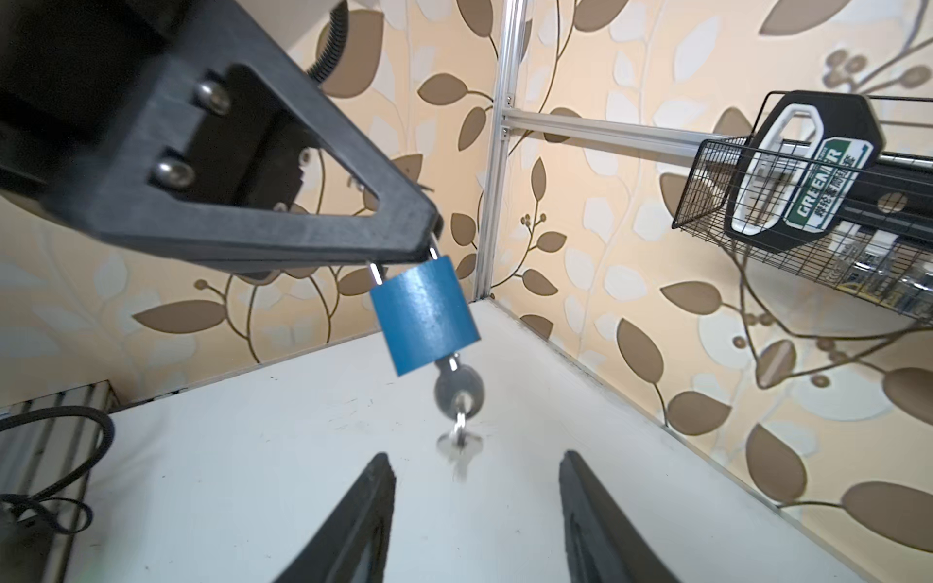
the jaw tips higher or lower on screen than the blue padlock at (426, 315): Lower.
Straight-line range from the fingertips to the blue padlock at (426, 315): 5 centimetres.
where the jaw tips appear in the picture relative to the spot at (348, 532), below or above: Above.
